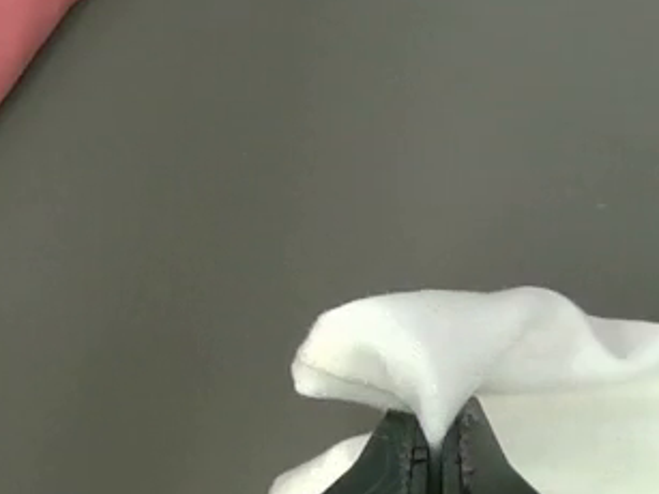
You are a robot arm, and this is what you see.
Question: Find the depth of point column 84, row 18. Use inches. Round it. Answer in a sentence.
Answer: The depth of point column 84, row 18 is 16 inches.

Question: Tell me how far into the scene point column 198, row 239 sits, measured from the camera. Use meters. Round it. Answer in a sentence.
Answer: The distance from the camera to point column 198, row 239 is 0.35 meters.

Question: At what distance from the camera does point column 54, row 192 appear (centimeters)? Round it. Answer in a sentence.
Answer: The range from the camera to point column 54, row 192 is 37 centimeters.

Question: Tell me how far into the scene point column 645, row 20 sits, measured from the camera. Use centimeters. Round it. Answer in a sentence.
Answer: Looking through the camera, point column 645, row 20 is about 36 centimeters away.

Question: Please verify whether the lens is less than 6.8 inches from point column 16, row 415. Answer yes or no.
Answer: no

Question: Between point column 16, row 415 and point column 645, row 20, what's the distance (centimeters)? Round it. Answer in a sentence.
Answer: The real-world distance between point column 16, row 415 and point column 645, row 20 is approximately 31 centimeters.

